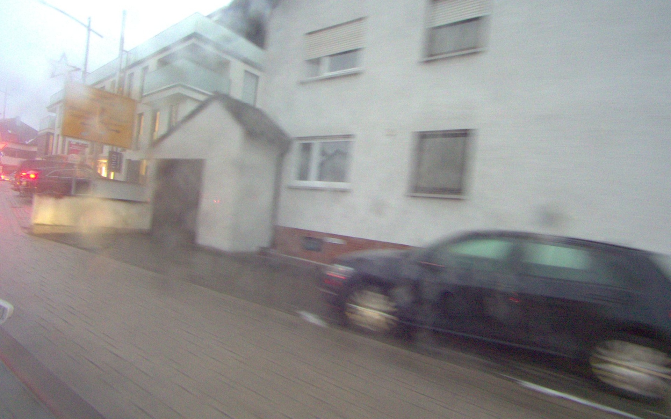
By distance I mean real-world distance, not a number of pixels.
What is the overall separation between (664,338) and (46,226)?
38.5 ft

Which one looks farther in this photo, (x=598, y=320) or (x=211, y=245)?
(x=211, y=245)

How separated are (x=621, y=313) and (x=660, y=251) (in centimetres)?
275

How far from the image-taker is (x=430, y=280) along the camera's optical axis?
3.91 meters

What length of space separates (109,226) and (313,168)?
609 cm

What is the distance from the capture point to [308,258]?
8899 mm

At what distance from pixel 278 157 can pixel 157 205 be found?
4.22 m

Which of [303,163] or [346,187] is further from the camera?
[303,163]

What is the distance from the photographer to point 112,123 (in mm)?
10166

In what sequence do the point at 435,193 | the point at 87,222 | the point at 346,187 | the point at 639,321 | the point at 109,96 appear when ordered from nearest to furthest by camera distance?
the point at 639,321 < the point at 435,193 < the point at 346,187 < the point at 87,222 < the point at 109,96

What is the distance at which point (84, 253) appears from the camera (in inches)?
269

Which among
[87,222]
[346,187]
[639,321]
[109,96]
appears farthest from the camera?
[109,96]

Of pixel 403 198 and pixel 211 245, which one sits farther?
pixel 211 245

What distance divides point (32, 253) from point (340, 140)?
22.0 ft

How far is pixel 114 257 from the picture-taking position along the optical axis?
6.74 meters

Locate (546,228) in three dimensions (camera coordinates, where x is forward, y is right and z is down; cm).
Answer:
(594, 360, 17)

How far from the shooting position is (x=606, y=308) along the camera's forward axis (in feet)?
10.8

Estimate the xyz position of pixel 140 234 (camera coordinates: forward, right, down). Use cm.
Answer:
(1047, -596, 44)

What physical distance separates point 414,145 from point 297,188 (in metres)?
3.35

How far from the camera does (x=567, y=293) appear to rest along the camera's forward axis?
345cm

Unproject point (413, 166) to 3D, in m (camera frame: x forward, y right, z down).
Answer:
(7.42, 1.65, -1.08)

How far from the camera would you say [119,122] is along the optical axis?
10.3 m

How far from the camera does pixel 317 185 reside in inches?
354
